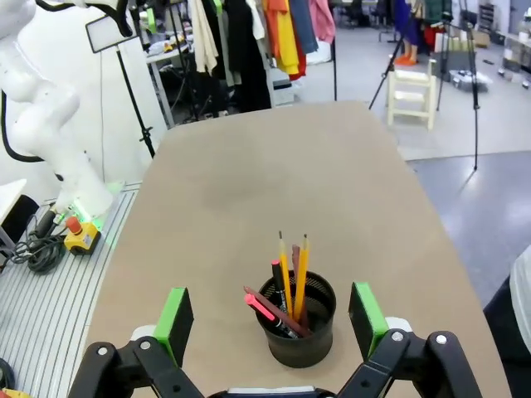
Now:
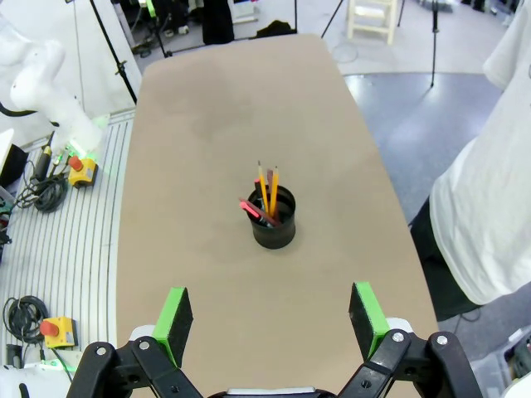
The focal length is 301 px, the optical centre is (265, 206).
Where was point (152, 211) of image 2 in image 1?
[138, 293]
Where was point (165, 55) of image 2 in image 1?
hidden
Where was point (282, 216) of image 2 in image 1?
[313, 321]
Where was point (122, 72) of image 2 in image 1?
[147, 139]
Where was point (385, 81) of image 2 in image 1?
[428, 168]
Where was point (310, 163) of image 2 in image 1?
[356, 247]
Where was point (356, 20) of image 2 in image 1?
[396, 105]
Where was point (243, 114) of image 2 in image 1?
[271, 184]
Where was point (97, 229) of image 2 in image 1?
[84, 304]
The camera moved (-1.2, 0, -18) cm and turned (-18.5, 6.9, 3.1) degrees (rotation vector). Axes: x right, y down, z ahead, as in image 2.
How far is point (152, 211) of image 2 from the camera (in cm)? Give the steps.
In image 1: (138, 293)
Lens distortion: too large to triangulate
Depth ≈ 62.7 cm
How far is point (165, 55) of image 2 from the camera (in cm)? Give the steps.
In image 1: hidden, so can't triangulate
Depth ≈ 198.3 cm
